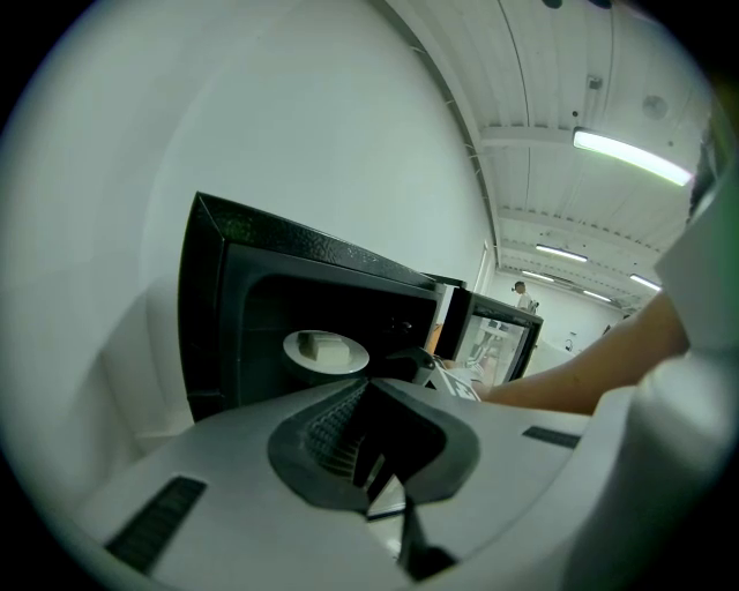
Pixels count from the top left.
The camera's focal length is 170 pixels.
camera range gap the spot at <411, 165> over the spot at <247, 150> = 54.5 cm
extra camera distance the spot at <443, 232> compared to the spot at <217, 270> = 136.5 cm
larger camera distance the spot at <501, 375> or the spot at <232, 307> = the spot at <501, 375>
range to the spot at <458, 346> = 29.5 cm
